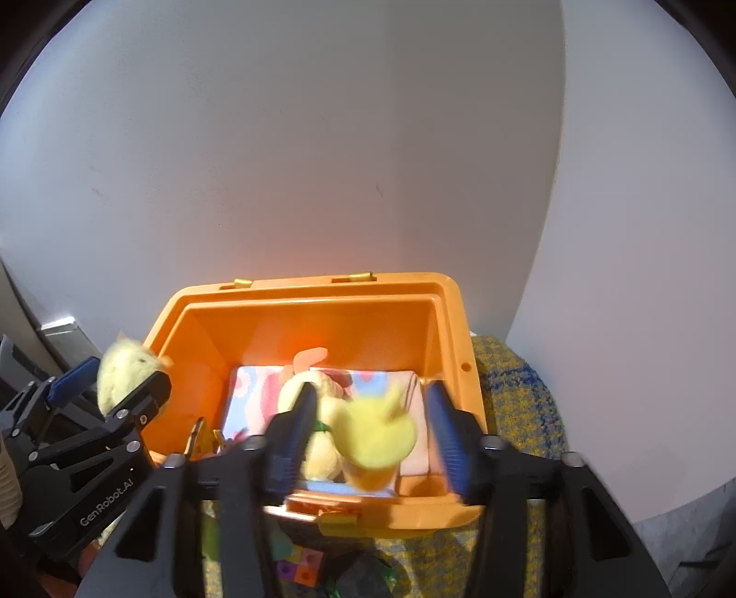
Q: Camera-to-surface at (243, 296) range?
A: about 263 millimetres
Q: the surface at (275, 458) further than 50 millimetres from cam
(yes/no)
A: yes
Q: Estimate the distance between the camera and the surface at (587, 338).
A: about 243 millimetres
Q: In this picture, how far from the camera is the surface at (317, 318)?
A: about 271 millimetres
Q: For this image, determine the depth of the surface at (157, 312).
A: about 378 millimetres
